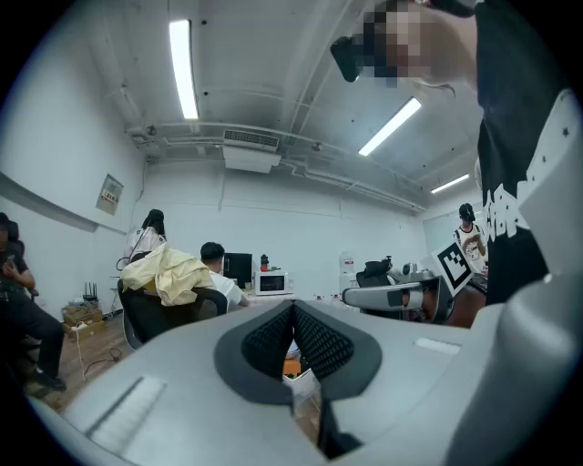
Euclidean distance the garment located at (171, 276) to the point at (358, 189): 3.55 m.
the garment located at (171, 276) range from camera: 0.35 m.
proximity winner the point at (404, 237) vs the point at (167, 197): The point at (167, 197).
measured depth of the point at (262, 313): 0.08 m.
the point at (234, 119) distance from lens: 1.94 m.
